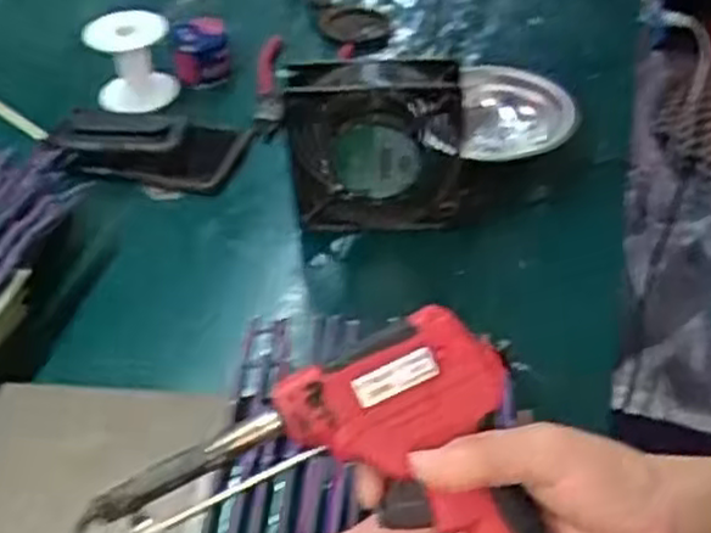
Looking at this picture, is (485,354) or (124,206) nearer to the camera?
(485,354)

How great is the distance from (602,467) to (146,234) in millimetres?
405

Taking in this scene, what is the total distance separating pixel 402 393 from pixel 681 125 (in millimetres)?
967

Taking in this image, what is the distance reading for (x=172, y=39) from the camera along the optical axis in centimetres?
73.4

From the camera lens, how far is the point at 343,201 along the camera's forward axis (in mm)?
611

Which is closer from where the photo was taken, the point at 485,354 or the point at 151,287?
the point at 485,354

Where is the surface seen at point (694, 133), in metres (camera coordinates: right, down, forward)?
(0.466, -0.183, 1.177)

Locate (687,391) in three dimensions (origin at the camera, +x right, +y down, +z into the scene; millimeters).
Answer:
(344, 129, 886)

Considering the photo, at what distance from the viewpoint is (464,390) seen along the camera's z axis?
13.83 inches

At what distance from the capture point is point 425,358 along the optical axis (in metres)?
0.350

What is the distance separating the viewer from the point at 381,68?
0.572 metres

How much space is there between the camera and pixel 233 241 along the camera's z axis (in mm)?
632

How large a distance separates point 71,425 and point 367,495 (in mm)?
192

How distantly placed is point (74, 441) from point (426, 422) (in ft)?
0.697

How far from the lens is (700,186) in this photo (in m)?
1.107

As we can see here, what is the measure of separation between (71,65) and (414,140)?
19.14 inches

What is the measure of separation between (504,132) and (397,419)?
1.342 feet

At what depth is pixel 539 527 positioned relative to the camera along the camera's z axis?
34.5cm

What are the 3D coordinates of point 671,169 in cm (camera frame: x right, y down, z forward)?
(41.4, -12.7, 112.3)

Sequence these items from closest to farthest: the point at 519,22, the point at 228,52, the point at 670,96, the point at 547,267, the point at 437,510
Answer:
the point at 437,510, the point at 547,267, the point at 228,52, the point at 519,22, the point at 670,96

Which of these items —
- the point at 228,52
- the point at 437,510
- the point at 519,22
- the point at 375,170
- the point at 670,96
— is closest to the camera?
the point at 437,510

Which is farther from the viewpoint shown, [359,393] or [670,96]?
[670,96]

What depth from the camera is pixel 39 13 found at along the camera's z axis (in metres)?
0.981
